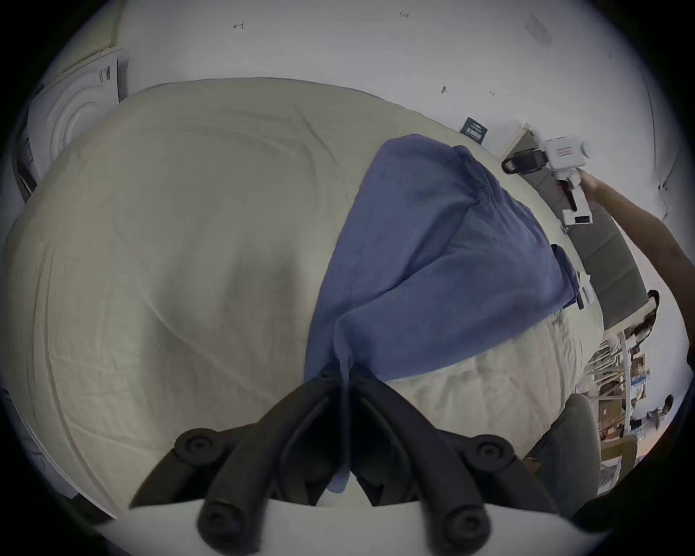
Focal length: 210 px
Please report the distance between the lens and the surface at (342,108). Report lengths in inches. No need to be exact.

14

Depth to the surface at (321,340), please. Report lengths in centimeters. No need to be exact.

12

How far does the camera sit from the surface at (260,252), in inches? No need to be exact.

5

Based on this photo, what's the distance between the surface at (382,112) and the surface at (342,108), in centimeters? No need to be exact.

17

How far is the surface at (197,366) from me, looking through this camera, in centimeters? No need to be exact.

9

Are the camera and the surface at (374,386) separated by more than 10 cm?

no

